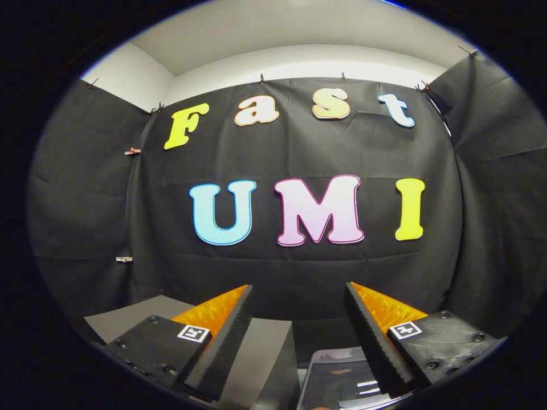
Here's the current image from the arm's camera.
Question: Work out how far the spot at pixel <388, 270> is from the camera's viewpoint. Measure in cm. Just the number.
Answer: 66.2

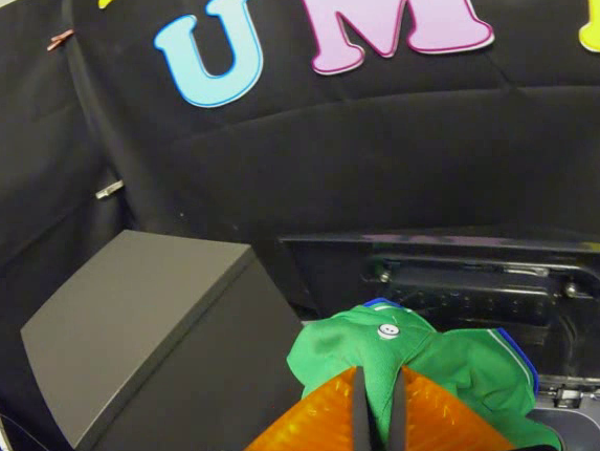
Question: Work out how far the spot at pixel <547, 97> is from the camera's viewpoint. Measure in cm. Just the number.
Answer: 45.4

